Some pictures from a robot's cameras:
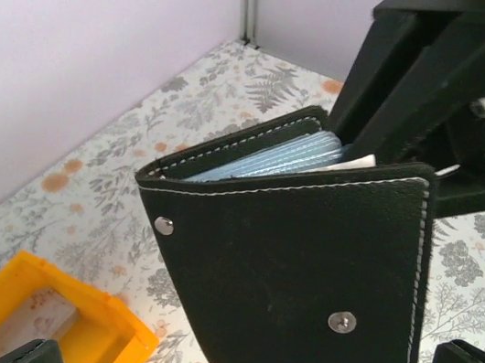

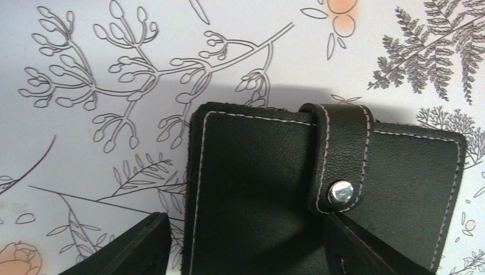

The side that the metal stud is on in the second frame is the right.
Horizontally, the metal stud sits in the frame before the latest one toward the left.
